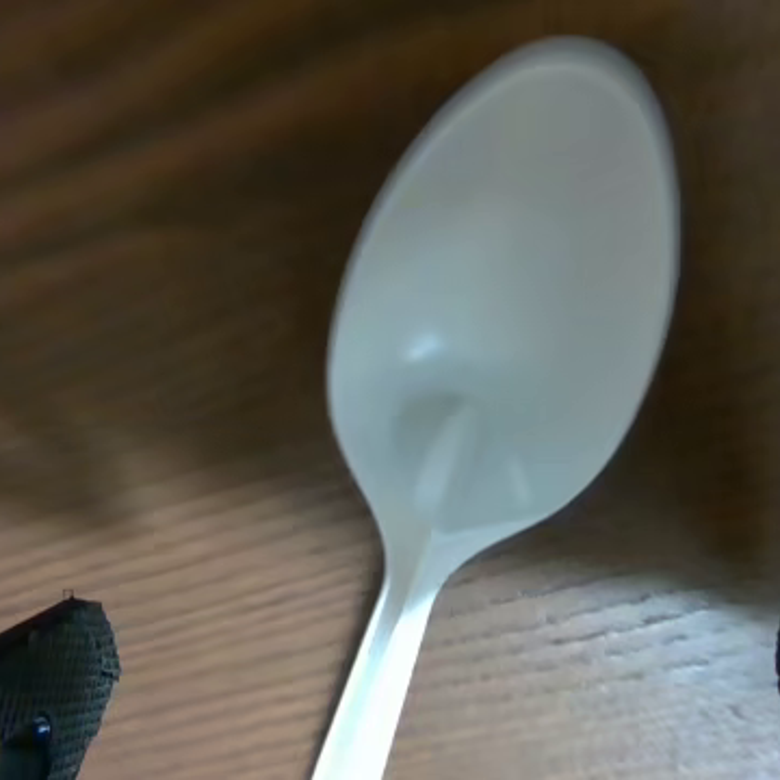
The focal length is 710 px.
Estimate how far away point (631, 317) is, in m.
0.086
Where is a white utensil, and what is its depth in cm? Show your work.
Location: (505, 295)
Opposite edges: (330, 368), (606, 460)
Apparent size = √((606 - 330)² + (460 - 368)²) = 291 px
Real size ≈ 3.8 cm
Depth = focal length × real size / apparent size = 710 × 3.8 / 291 = 9.3 cm
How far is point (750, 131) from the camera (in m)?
0.084
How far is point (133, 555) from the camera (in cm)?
11.6
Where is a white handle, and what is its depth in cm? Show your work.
Location: (356, 748)
Opposite edges: (350, 672), (407, 693)
Apparent size = √((407 - 350)² + (693 - 672)²) = 61 px
Real size ≈ 1.0 cm
Depth = focal length × real size / apparent size = 710 × 1.0 / 61 = 11.6 cm
